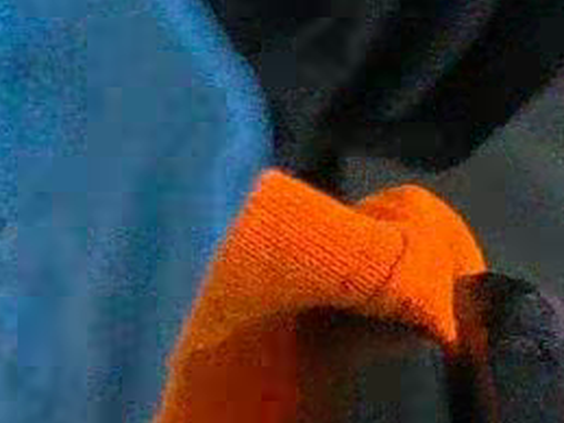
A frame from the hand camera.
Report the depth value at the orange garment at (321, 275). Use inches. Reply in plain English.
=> Roughly 3.0 inches.
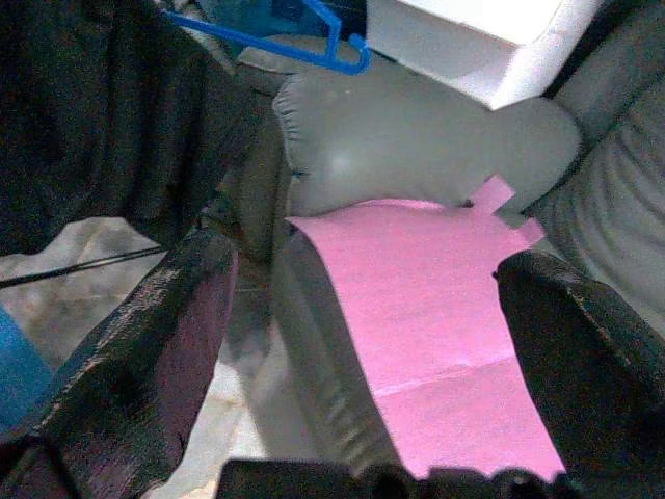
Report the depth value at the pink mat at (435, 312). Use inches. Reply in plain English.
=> Roughly 20.2 inches.
